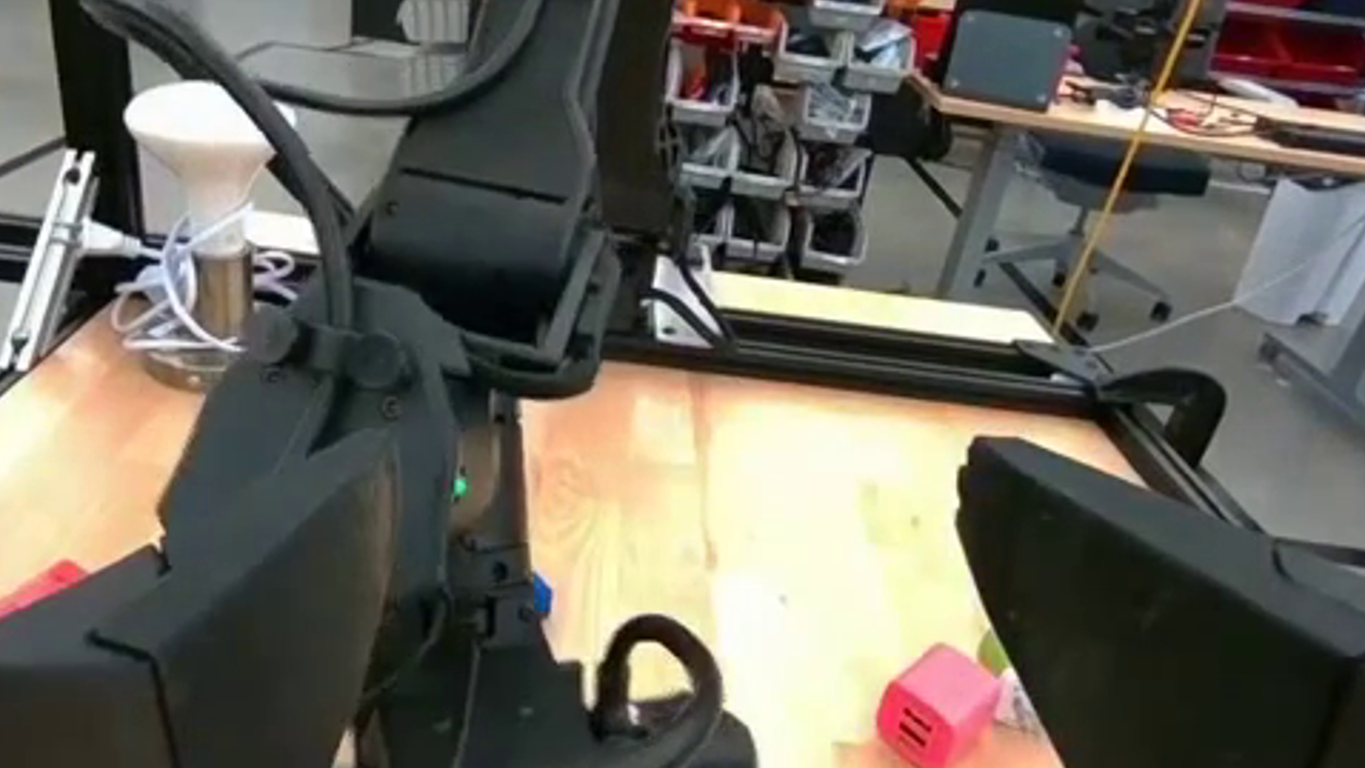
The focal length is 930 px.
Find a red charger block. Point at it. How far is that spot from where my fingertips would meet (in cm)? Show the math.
Where the fingertips would meet: pixel (676, 467), depth ≈ 10.9 cm
Red charger block: pixel (938, 703), depth ≈ 37.4 cm
Forward = object depth - fingertip depth = 37.4 - 10.9 = 26.5 cm
Right of the fingertips ≈ 13.2 cm
Down from the fingertips ≈ 14.2 cm
Straight-line distance = √(forward² + right² + down²) = √(26.5² + 13.2² + 14.2²) = 32.8 cm
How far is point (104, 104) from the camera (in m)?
0.59
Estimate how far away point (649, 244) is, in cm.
64.2
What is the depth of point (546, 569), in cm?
46.2
